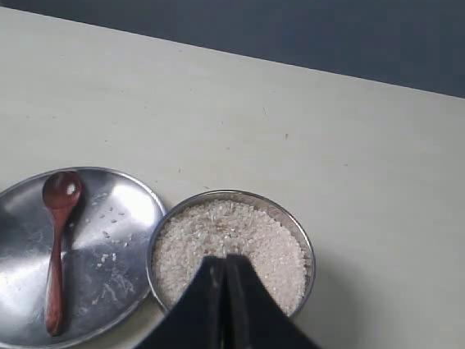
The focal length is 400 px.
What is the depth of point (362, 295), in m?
0.387
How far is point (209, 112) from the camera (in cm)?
56.7
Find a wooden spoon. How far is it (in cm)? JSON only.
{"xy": [62, 186], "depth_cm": 43.7}
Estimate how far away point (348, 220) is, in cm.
44.8
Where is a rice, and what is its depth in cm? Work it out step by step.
Location: (219, 227)
Edges: (154, 250), (304, 260)
Apparent span = sqrt((304 - 154)**2 + (260 - 250)**2) = 150 px
Physical span ~ 12.7 cm
Distance from the camera = focal length * physical span / apparent span = 400 * 12.7 / 150 = 33.9 cm
